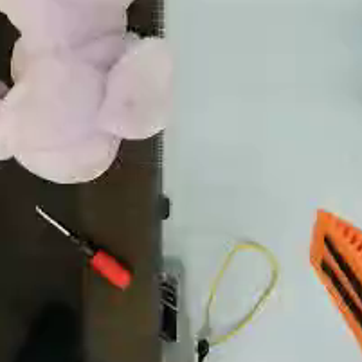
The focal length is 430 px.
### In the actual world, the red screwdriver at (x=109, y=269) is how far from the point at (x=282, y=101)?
757 millimeters

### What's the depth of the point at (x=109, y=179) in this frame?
569 millimeters

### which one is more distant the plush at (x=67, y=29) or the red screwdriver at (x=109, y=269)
The red screwdriver

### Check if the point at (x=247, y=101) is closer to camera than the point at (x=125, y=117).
No

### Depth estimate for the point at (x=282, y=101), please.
1180 millimeters

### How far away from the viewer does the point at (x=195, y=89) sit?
1164 millimeters

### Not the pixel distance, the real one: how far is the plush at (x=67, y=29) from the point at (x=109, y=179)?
255 millimeters

